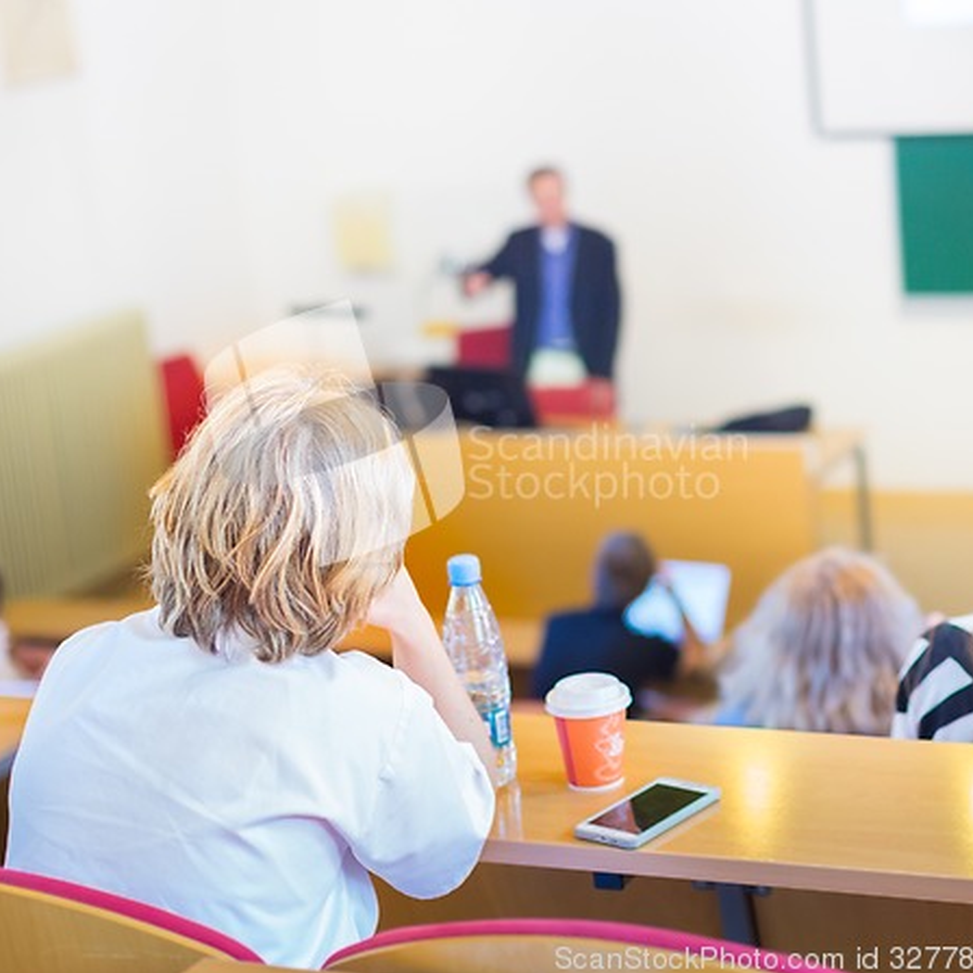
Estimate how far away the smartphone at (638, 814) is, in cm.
196.8
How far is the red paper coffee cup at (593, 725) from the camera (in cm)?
206.1
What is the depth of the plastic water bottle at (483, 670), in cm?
228.9
